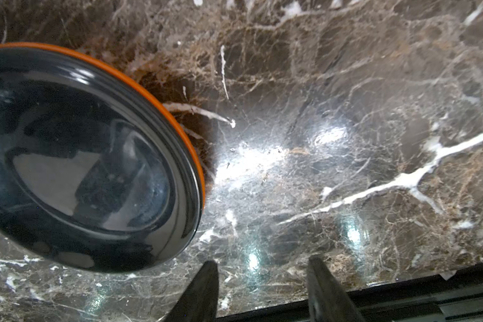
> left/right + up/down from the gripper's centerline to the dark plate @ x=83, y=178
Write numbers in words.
Left by twelve centimetres, then up by one centimetre
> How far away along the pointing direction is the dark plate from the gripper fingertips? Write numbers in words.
Six centimetres
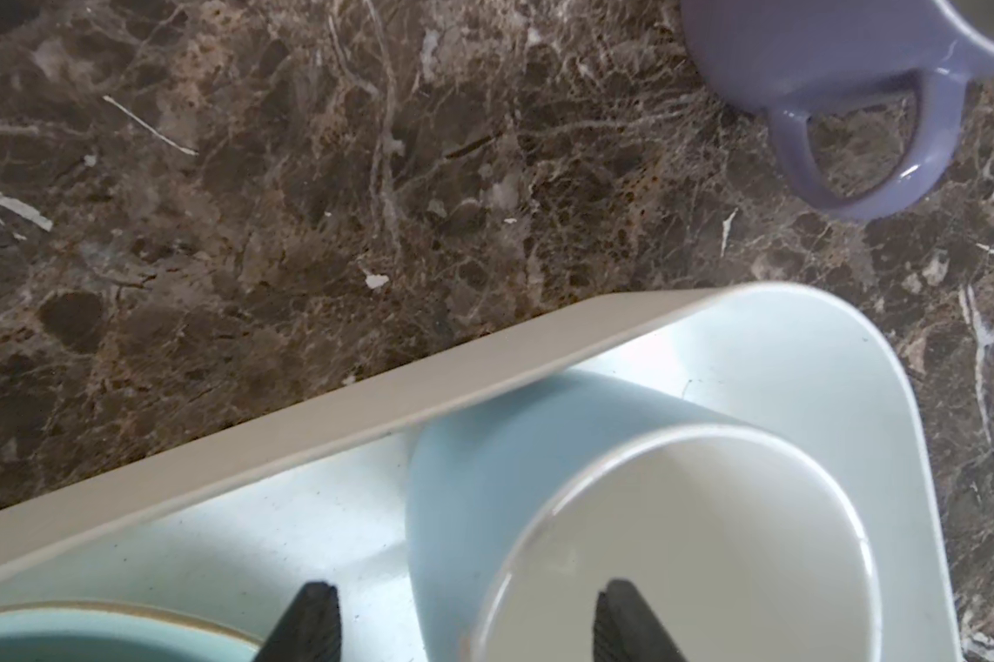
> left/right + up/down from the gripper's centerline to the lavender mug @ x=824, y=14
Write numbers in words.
Right by ten centimetres, then up by eight centimetres
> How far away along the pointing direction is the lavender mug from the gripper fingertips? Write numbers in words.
Eleven centimetres
